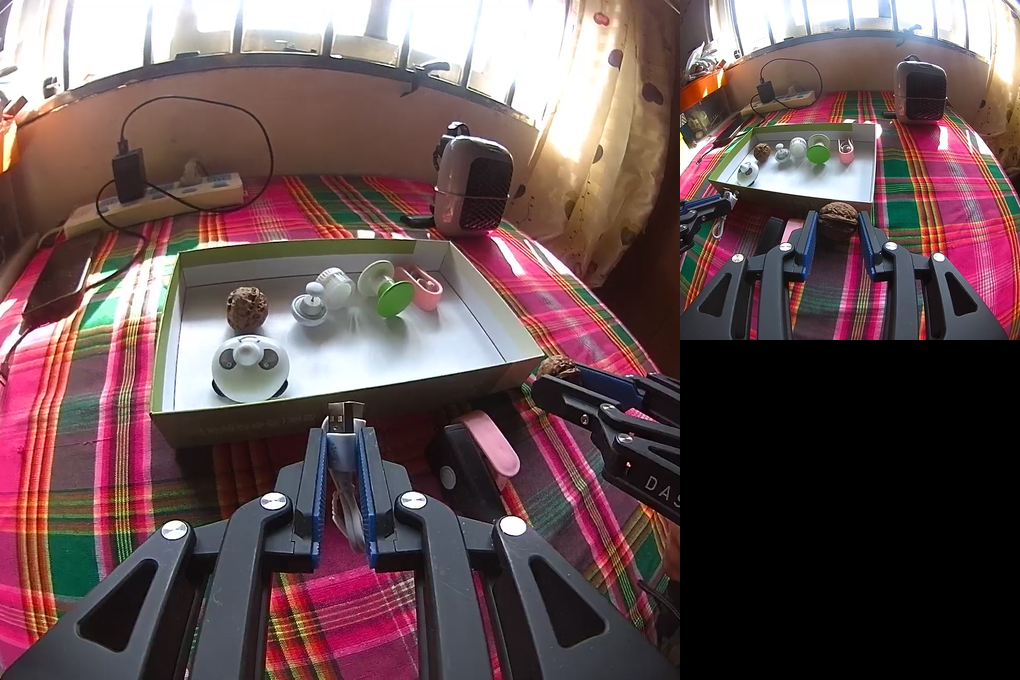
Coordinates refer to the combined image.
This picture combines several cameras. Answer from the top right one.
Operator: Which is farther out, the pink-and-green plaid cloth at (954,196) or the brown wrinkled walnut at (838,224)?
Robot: pink-and-green plaid cloth
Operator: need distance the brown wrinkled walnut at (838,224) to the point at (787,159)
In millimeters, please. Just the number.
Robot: 169
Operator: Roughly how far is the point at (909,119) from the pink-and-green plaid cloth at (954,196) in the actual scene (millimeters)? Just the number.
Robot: 179
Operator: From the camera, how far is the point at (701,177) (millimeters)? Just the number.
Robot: 235
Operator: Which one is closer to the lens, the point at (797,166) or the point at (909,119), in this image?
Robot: point at (797,166)
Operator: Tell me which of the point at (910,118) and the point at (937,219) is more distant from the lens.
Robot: point at (910,118)
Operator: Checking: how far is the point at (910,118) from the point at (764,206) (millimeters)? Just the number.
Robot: 297
